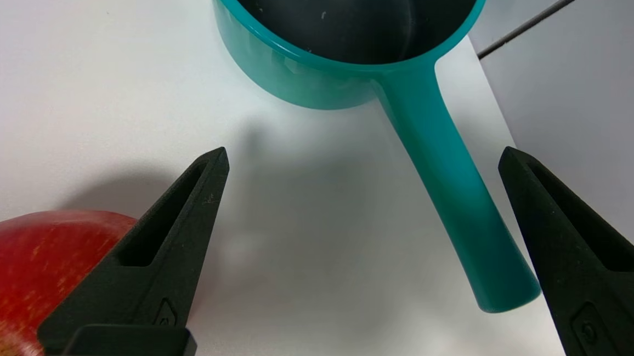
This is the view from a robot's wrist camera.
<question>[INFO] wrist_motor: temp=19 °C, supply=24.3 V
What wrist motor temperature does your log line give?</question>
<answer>19 °C</answer>
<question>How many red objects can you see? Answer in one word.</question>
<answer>One</answer>
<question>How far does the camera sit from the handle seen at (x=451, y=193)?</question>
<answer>11.8 cm.</answer>
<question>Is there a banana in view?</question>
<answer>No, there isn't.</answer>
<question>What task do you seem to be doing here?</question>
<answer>Grasping the pan's handle</answer>
